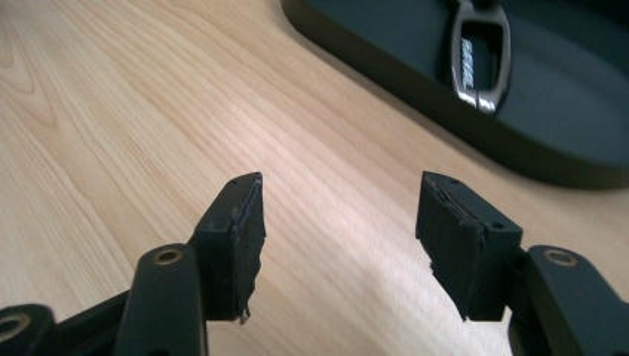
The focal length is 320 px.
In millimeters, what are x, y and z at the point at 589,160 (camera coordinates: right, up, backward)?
(129, 8, -149)

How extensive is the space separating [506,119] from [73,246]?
257 millimetres

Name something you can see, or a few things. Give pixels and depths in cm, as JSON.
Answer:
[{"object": "fob", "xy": [481, 55], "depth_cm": 20.4}]

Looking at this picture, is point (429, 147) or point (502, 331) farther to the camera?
point (429, 147)

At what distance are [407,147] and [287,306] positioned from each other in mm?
109

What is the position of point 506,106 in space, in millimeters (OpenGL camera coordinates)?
(118, 44, -195)

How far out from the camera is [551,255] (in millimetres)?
67

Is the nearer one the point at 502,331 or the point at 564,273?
the point at 564,273

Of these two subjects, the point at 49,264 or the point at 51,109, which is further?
the point at 51,109

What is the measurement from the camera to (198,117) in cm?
20.6

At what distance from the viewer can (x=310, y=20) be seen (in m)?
0.215

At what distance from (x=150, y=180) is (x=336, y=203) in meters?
0.109

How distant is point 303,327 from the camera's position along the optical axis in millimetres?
149

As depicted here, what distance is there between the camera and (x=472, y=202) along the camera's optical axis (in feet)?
0.266

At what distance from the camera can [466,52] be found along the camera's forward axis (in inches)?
7.94

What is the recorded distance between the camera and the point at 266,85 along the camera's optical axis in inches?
8.45

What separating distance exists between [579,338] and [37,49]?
34.1 centimetres

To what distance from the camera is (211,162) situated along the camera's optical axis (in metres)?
0.191
